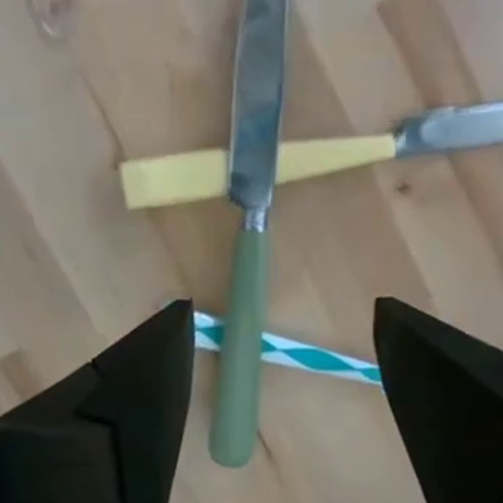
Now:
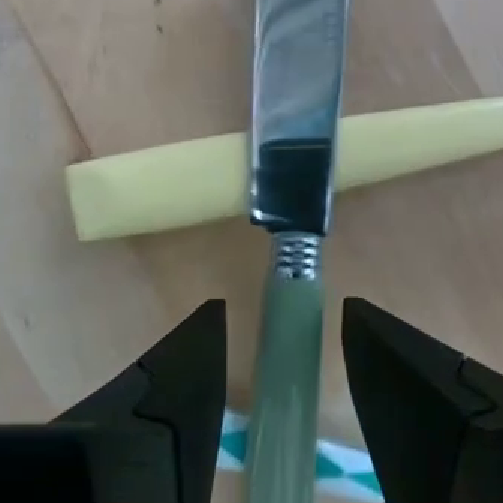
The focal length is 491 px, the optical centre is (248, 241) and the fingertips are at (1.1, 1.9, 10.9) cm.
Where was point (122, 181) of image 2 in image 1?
[153, 175]
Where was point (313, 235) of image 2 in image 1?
[264, 211]
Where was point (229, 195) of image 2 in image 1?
[215, 185]
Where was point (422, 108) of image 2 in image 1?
[321, 139]
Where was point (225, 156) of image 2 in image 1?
[213, 162]
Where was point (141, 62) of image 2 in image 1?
[158, 101]
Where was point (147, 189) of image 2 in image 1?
[170, 178]
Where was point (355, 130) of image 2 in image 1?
[286, 151]
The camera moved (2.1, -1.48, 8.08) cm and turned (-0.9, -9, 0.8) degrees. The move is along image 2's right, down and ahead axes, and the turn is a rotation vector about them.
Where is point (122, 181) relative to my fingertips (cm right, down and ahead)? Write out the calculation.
In image 1: (153, 175)
Lens distortion: small
With the camera's turn undone = (153, 175) rotated by (0.9, 9, -0.8) degrees = (230, 169)
Parallax in x = 230 - 122 = 108 px
Pixels from centre = 230 - 248 = -18 px
Depth = (focal length * move right - pixels from centre * move ahead) / parallax = (491 * 2.1 - (-18) * 8.08) / 108 = (1031.1 - (-145.44)) / 108 = 1176.54 / 108 = 10.9 cm
Right of the camera = (x - centre x) * depth / focal length = (122 - 248) * 10.9 / 491 = -2.8 cm
Down from the camera = (y - centre y) * depth / focal length = (181 - 241) * 10.9 / 491 = -1.3 cm
Offset = (right, down, depth) - fingertips = (-2.8, -1.3, 10.9) - (1.1, 1.9, 10.9) = (-3.9, -3.2, 0.0) cm
Between the fingers? no
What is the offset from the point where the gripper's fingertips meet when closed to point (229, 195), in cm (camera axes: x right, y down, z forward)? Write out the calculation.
In image 1: (215, 185)
Lens distortion: small
With the camera's turn undone = (215, 185) rotated by (0.9, 9, -0.8) degrees = (291, 177)
Parallax in x = 291 - 229 = 62 px
Pixels from centre = 291 - 248 = 43 px
Depth = (focal length * move right - pixels from centre * move ahead) / parallax = (491 * 2.1 - 43 * 8.08) / 62 = (1031.1 - 347.44) / 62 = 683.66 / 62 = 11.0 cm
Right of the camera = (x - centre x) * depth / focal length = (229 - 248) * 11.0 / 491 = -0.4 cm
Down from the camera = (y - centre y) * depth / focal length = (195 - 241) * 11.0 / 491 = -1.0 cm
Offset = (right, down, depth) - fingertips = (-0.4, -1.0, 11.0) - (1.1, 1.9, 10.9) = (-1.5, -2.9, 0.1) cm
Between the fingers? no
